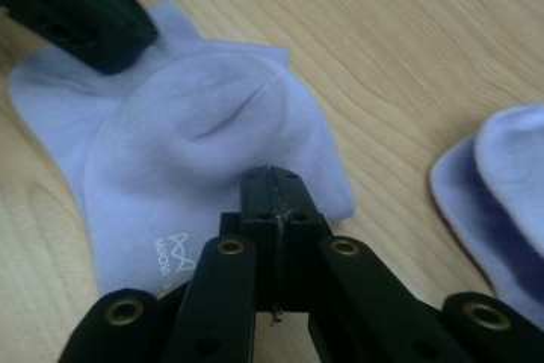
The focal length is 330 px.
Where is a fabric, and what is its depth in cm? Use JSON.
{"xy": [154, 132], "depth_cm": 8.6}
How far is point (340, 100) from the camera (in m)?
0.135
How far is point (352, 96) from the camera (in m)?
0.137
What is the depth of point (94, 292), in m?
0.099
